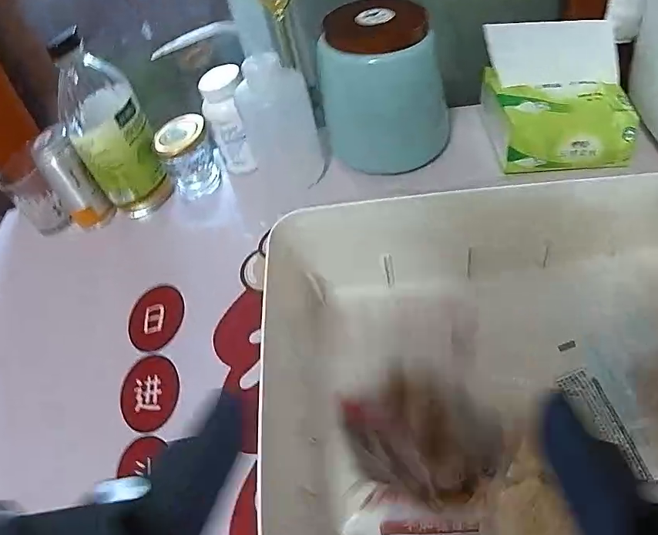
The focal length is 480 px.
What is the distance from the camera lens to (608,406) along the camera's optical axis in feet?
0.720

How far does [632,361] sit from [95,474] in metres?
0.375

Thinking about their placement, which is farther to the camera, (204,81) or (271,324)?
(204,81)

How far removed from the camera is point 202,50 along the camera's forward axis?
0.427 metres

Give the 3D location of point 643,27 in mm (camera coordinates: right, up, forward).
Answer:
(288, 231, 331)

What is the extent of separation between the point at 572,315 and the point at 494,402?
89mm

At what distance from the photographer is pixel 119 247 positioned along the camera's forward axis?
438mm

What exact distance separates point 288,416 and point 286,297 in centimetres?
7.3

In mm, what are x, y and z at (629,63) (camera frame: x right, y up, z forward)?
(304, 216, 385)

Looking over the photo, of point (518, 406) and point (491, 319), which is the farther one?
point (491, 319)

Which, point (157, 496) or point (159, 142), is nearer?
point (157, 496)

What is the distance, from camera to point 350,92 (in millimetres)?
359

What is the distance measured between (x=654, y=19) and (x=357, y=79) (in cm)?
28.3

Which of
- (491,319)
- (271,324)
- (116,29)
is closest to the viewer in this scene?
(271,324)

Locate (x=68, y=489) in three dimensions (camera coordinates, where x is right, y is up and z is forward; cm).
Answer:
(-21.0, -17.0, 30.2)

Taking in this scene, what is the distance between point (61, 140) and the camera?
389mm

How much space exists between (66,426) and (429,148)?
395 mm

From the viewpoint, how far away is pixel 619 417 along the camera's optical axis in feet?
0.691

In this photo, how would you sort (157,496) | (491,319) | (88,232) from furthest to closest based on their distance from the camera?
(88,232) → (491,319) → (157,496)

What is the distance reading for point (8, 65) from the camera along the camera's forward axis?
0.393m

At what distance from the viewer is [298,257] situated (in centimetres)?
31.4

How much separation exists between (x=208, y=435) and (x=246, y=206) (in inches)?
14.05

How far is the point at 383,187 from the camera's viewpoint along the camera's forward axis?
0.415 metres
